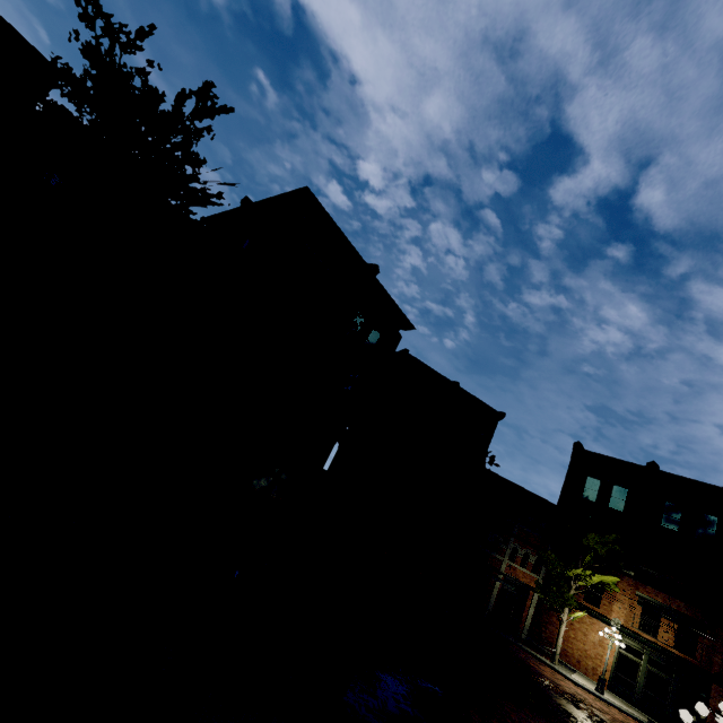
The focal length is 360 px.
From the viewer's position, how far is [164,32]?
64.5 meters

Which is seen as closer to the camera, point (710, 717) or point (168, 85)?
point (710, 717)

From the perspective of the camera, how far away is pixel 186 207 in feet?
30.6

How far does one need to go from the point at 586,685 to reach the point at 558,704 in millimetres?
8498

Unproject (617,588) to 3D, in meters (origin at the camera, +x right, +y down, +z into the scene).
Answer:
(16.73, 14.81, 23.64)

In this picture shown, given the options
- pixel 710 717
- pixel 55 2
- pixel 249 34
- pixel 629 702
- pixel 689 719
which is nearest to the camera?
pixel 689 719

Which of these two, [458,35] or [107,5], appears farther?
[458,35]

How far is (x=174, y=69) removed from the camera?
6731 centimetres

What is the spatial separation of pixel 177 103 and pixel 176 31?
85105mm

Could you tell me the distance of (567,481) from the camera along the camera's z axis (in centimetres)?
3012

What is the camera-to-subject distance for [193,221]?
29.6 feet

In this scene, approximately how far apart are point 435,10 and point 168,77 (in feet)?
186

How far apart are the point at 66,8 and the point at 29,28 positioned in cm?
646

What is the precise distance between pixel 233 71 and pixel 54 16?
2729 cm

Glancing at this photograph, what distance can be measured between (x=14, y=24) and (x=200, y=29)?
27.8m

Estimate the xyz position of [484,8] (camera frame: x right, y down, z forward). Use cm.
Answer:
(2643, -7611, 7794)

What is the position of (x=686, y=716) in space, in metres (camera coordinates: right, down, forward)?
(7.94, 8.68, 8.84)

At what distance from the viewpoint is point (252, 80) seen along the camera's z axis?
73.2 m

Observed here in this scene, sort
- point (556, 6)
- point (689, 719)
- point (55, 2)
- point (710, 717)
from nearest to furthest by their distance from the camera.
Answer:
1. point (689, 719)
2. point (710, 717)
3. point (55, 2)
4. point (556, 6)

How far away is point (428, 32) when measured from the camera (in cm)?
7862

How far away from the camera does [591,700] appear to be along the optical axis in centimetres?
1944

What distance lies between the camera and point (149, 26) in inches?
244

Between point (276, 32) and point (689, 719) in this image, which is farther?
point (276, 32)
